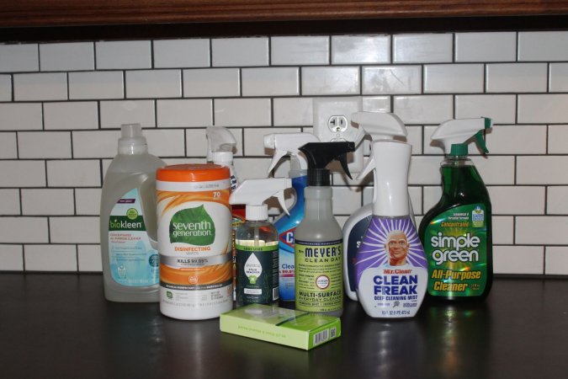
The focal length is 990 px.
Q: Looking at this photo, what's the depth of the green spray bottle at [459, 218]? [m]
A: 1.453 m.
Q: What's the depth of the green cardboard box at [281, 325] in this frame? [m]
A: 1.293 m.
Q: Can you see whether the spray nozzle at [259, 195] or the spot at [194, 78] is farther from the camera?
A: The spot at [194, 78].
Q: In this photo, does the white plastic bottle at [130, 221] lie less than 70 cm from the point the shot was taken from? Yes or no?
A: No.
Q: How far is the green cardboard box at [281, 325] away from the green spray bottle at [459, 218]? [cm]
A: 33.4 cm.
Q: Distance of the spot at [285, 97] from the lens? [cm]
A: 159.7 cm.
